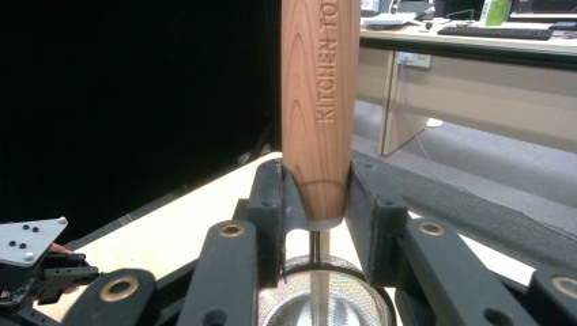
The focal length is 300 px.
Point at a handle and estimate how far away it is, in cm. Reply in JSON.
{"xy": [320, 102], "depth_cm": 8.9}
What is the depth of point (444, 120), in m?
1.621
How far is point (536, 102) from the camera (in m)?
1.296
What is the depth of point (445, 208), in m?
1.546
